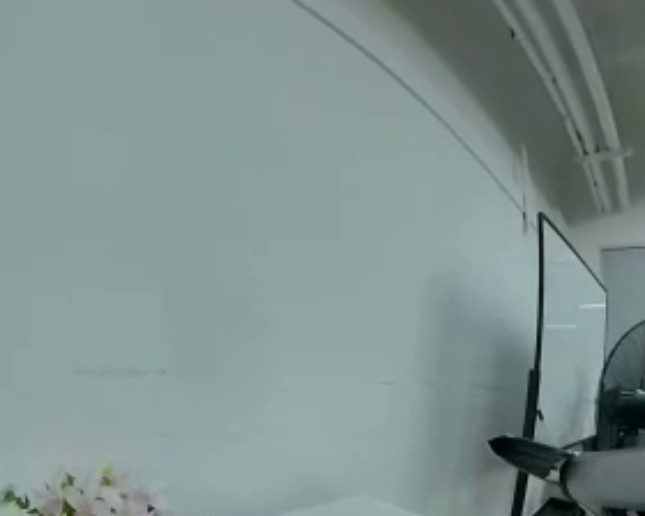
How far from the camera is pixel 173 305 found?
650 mm

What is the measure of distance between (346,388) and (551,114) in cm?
329.0

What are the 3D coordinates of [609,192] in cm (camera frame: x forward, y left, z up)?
(282.1, -258.3, 79.3)

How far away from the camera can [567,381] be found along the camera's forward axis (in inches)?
49.78

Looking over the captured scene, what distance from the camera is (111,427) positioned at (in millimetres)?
508

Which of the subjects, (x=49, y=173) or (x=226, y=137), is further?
(x=226, y=137)

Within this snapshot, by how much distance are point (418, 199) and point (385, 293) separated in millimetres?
428

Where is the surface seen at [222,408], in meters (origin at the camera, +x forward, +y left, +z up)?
(0.650, 0.211, -0.298)

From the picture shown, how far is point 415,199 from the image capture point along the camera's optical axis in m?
1.293

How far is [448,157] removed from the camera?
1.550m

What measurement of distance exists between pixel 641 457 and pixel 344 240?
913mm

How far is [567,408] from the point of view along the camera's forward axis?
1.237 metres

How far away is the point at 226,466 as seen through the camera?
0.616 m

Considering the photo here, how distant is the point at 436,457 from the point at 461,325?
1.815 feet

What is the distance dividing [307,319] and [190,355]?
1.013 ft

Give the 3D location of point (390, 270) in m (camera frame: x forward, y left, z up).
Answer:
(1.109, -0.213, -0.035)

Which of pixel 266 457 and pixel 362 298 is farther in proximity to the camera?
pixel 362 298

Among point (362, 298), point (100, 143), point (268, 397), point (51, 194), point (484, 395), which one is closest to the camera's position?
point (51, 194)

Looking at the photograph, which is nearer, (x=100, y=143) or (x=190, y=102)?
(x=100, y=143)

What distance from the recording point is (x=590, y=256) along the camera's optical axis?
2928mm

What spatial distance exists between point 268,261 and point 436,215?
814 millimetres

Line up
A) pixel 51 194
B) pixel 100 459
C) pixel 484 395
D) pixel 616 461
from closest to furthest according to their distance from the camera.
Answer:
1. pixel 616 461
2. pixel 100 459
3. pixel 51 194
4. pixel 484 395

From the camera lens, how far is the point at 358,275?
1.003 metres
